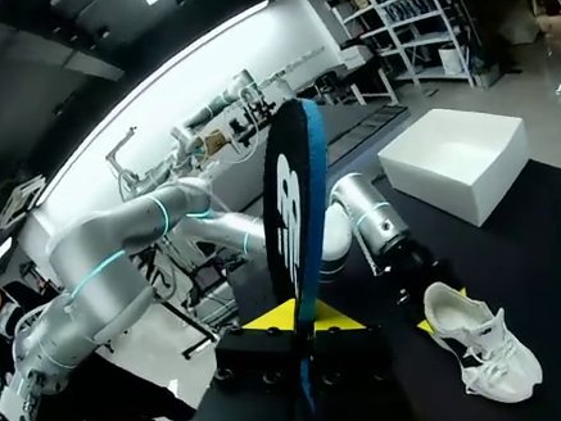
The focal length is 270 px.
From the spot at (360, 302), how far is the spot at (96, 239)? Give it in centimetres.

57.1 centimetres

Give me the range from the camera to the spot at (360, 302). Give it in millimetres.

612 millimetres

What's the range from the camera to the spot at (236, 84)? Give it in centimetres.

147.2 centimetres

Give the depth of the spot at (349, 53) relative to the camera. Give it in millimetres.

3135 millimetres

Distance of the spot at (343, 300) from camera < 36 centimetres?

no

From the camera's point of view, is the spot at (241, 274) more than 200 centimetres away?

no

